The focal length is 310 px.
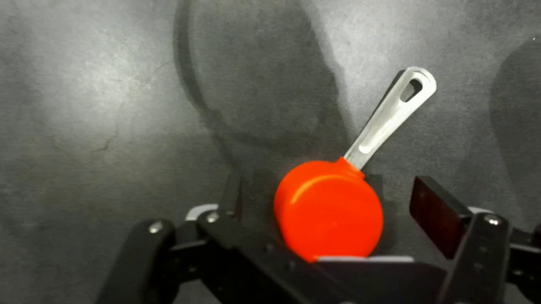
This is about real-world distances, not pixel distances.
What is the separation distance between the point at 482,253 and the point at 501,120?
133 millimetres

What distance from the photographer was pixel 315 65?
0.177m

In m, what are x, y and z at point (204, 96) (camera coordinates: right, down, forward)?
(-0.038, -0.032, 0.177)

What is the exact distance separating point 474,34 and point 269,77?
0.121m

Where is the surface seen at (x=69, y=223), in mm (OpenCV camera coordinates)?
(-118, 42, 182)

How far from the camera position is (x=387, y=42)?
0.177 m

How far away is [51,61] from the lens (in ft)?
0.562

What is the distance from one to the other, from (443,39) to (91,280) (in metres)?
0.251

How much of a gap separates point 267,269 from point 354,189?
0.265ft

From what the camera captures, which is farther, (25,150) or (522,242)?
(25,150)

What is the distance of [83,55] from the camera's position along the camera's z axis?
6.75 inches

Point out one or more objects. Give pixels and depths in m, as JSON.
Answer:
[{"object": "red measuring cup", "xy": [329, 211], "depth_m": 0.149}, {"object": "pale metal handle", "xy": [386, 116], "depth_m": 0.181}]

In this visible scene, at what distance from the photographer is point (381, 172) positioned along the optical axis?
18.7cm

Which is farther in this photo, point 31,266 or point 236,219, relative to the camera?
point 31,266

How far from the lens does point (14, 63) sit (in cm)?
17.0

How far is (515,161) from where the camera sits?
0.189m

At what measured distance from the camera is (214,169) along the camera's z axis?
0.182 m

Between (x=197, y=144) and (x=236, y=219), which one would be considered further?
(x=197, y=144)
